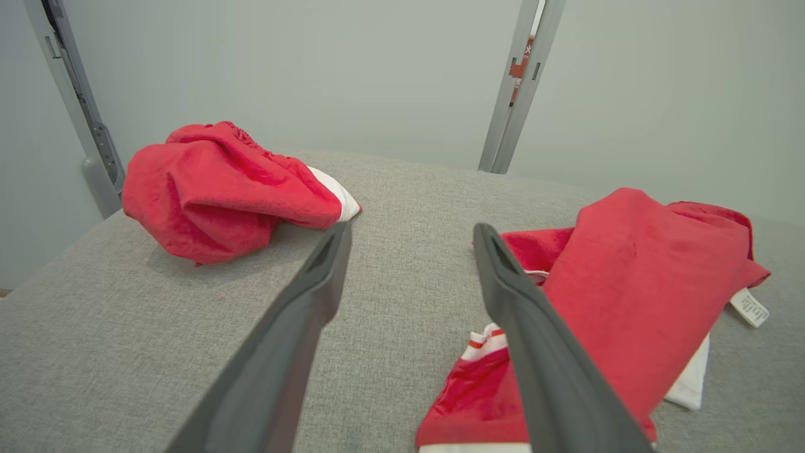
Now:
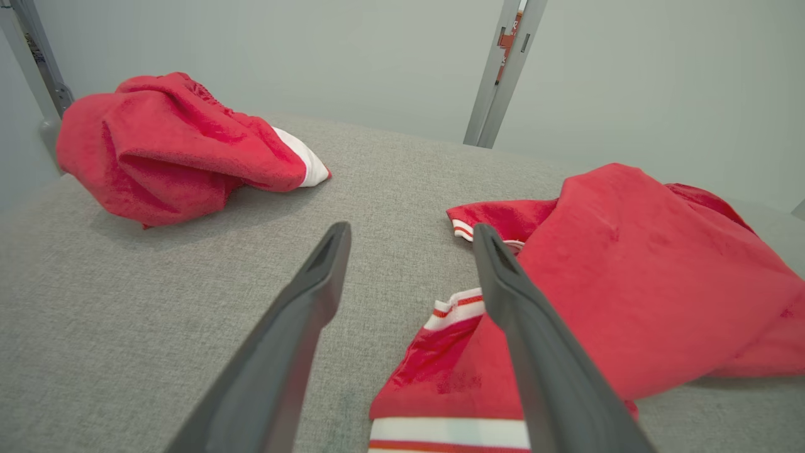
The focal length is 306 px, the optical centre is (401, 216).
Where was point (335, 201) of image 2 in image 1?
[367, 234]
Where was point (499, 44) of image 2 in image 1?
[511, 73]
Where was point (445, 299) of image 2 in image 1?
[479, 330]
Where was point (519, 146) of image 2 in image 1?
[534, 169]
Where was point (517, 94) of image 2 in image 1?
[530, 118]
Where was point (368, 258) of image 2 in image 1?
[402, 290]
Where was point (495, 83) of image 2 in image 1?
[510, 105]
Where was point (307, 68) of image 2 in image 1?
[328, 102]
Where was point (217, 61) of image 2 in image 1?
[244, 98]
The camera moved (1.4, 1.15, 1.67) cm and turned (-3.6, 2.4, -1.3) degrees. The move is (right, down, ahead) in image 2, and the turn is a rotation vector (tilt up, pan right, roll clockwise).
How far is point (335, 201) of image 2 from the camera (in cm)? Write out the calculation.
In image 1: (367, 234)
Lens distortion: small
Corrected for the turn = (367, 234) rotated by (3.6, -2.4, 1.3) degrees = (354, 214)
Parallax in x = 354 − 335 = 19 px
Pixels from centre = 354 − 401 = -47 px
Depth = (focal length × move right − pixels from centre × move ahead) / parallax = (306 × 1.4 − (-47) × 1.67) / 19 = (428.4 − (-78.49)) / 19 = 506.89 / 19 = 26.7 cm
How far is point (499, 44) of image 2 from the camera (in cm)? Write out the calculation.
In image 1: (511, 73)
Lens distortion: small
Corrected for the turn = (511, 73) rotated by (3.6, -2.4, 1.3) degrees = (503, 54)
Parallax in y = 54 − 44 = 10 px
Pixels from centre = 54 − 216 = -162 px
Depth = (focal length × move down − pixels from centre × move ahead) / parallax = (306 × 1.15 − (-162) × 1.67) / 10 = (351.9 − (-270.54)) / 10 = 622.44 / 10 = 62.2 cm
